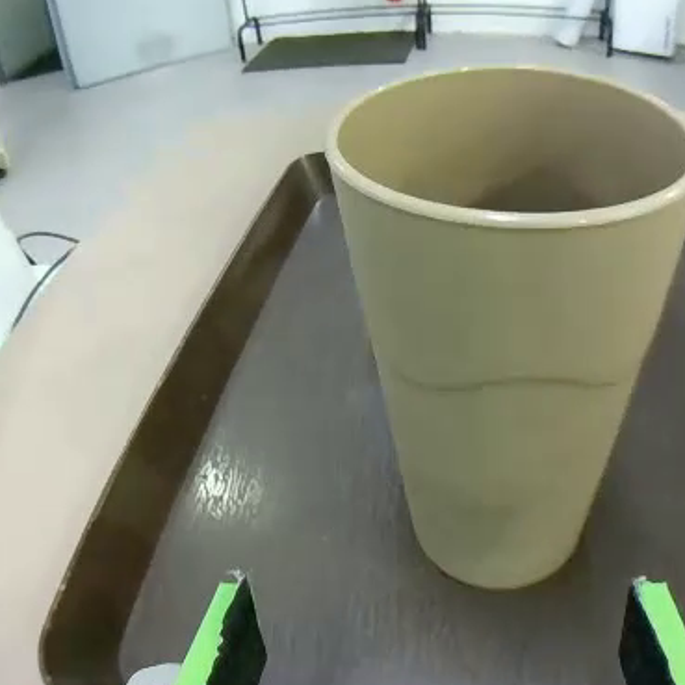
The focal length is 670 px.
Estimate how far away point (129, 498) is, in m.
0.251
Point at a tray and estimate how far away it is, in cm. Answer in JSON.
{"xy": [257, 468], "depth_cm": 28.1}
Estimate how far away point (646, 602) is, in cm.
12.1
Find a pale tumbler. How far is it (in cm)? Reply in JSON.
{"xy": [483, 236], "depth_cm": 11.9}
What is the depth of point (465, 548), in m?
0.218
